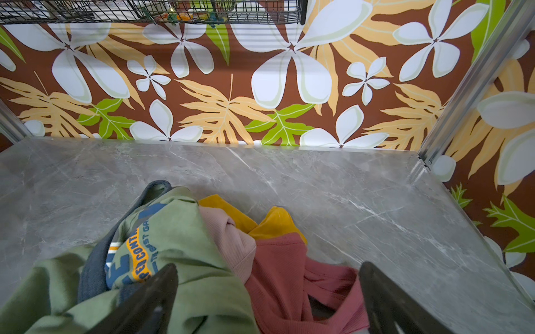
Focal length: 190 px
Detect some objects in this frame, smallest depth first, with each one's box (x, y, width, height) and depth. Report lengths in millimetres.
1. green sweatshirt: [0, 187, 258, 147], 168 mm
2. pink garment: [199, 207, 57, 76], 200 mm
3. red garment: [245, 233, 124, 101], 217 mm
4. yellow garment: [199, 195, 108, 49], 316 mm

